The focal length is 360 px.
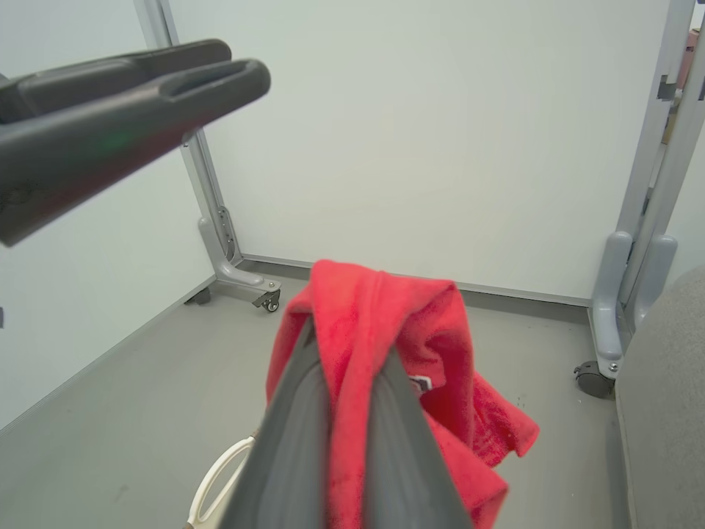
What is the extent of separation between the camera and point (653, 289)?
0.698 meters

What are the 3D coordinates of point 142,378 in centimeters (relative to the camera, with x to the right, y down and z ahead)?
(-49.6, 26.8, 81.4)

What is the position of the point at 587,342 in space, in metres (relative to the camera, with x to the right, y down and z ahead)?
(0.485, 0.163, 0.769)

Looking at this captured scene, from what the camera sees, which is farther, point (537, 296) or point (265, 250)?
point (265, 250)

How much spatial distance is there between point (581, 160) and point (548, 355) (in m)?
0.381

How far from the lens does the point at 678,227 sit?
2.130ft

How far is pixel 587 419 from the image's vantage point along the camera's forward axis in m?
0.619

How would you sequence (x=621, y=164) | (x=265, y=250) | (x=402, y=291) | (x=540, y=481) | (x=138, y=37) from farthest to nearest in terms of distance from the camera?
(x=265, y=250) > (x=138, y=37) > (x=621, y=164) > (x=540, y=481) > (x=402, y=291)

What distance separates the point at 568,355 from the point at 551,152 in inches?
15.78

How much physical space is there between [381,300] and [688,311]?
477 millimetres

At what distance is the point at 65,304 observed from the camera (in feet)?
2.196

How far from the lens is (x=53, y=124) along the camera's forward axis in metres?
0.081

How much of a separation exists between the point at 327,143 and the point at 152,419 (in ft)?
2.311

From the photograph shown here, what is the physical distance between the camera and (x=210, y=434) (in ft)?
2.188

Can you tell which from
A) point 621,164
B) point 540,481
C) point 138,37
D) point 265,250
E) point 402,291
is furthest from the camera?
point 265,250

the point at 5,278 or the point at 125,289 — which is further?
the point at 125,289

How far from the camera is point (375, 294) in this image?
0.296 feet

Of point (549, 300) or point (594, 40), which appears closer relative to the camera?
point (594, 40)

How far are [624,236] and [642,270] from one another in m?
0.079

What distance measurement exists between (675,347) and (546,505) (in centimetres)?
28.8

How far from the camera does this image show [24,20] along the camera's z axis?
1.774 feet

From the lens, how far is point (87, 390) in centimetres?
79.3

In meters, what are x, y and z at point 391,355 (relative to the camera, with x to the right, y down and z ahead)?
(0.008, 0.020, 0.079)
